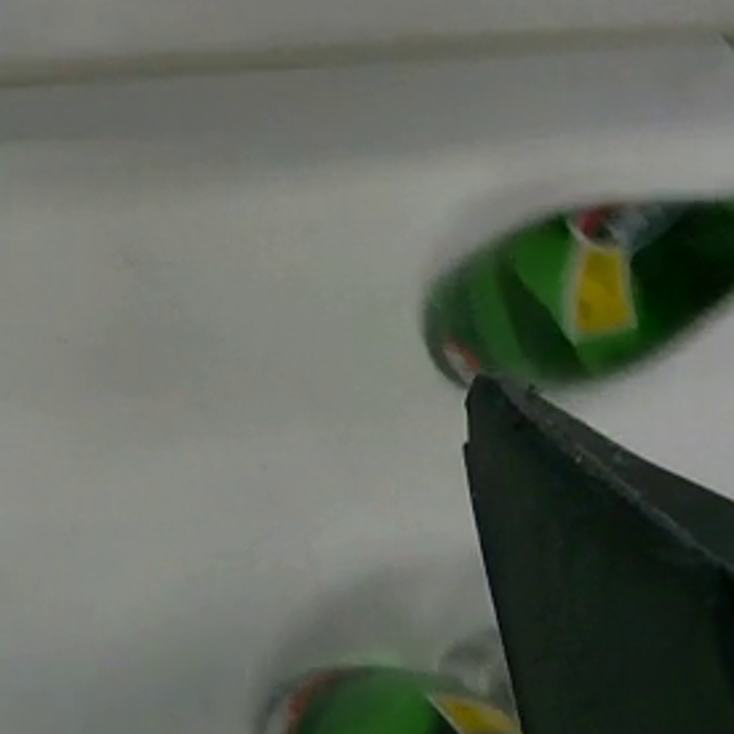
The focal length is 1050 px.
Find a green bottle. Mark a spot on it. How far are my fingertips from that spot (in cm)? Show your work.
Where the fingertips would meet: pixel (178, 392), depth ≈ 14.9 cm
Green bottle: pixel (583, 289), depth ≈ 34.5 cm
Forward = object depth - fingertip depth = 34.5 - 14.9 = 19.6 cm
Right of the fingertips ≈ 12.6 cm
Down from the fingertips ≈ -1.1 cm
Straight-line distance = sqrt(forward^2 + right^2 + down^2) = sqrt(19.6^2 + 12.6^2 + (-1.1)^2) = 23.3 cm
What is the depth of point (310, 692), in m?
0.369
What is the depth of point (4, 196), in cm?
39.9
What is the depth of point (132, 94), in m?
0.426
